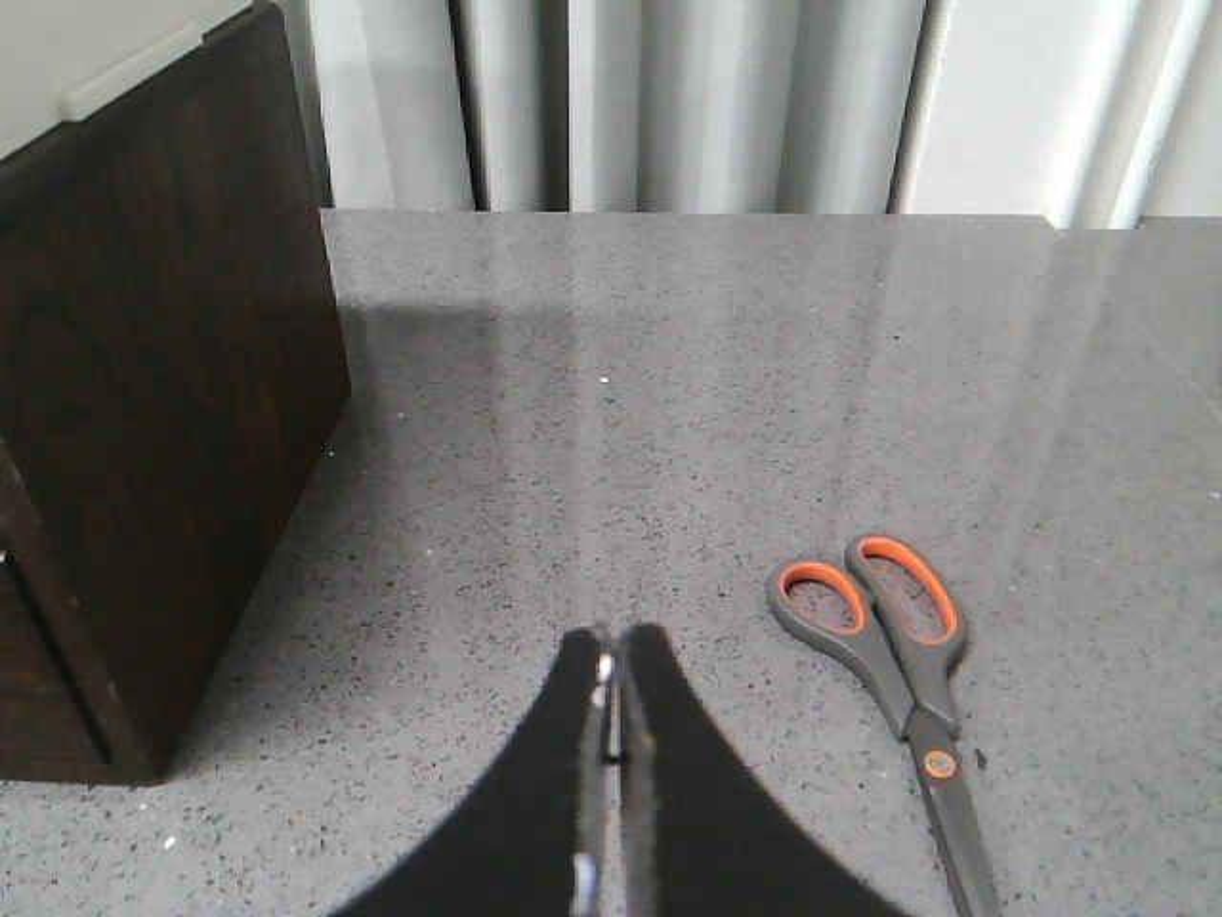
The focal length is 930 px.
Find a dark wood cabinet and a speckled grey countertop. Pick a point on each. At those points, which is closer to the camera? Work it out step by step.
Dark wood cabinet: at (153, 383), depth: about 31.6 cm
Speckled grey countertop: at (669, 419), depth: about 51.9 cm
Compare the depths: 31.6 < 51.9
Answer: dark wood cabinet
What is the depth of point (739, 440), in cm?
50.5
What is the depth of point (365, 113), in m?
0.701
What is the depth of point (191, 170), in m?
0.337
